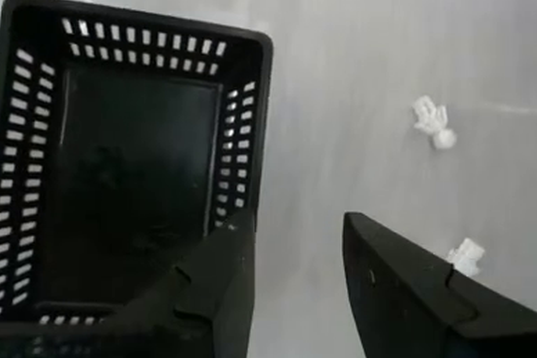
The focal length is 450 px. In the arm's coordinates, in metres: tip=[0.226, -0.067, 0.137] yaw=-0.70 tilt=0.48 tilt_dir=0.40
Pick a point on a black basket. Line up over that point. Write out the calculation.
Black basket: at (125, 134)
Going straight down, the gripper lands at: (222, 207)
Gap right in the picture ≈ -0.051 m
Gap up in the picture ≈ 0.037 m
Picture right, in the arm's axes = (cos(yaw), sin(yaw)) = (cos(-0.70), sin(-0.70)) = (0.765, -0.644)
Picture up, in the arm's axes = (-sin(yaw), cos(yaw)) = (0.644, 0.765)
Move = gap right × picture right + gap up × picture up = -0.051 × (0.765, -0.644) + 0.037 × (0.644, 0.765) = (-0.015, 0.061) m
Goal = tip + move = (0.226, -0.067) + (-0.015, 0.061) = (0.211, -0.006) m
Length of the move = √((-0.015)² + 0.061²) = 0.063 m
Lined up already (within 0.02 m)? 0.063 ≥ 0.02, so no
